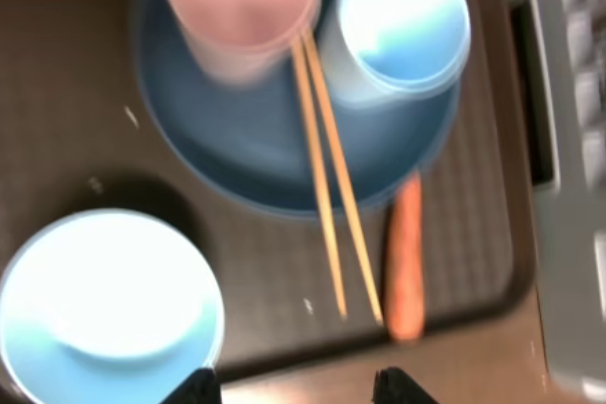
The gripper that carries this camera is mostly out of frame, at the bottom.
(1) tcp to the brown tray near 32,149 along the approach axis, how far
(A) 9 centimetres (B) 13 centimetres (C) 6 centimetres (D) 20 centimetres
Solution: D
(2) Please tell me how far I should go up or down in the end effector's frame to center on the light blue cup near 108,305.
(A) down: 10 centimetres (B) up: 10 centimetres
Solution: A
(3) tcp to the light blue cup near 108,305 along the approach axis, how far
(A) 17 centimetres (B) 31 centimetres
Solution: A
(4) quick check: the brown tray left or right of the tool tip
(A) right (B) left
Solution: B
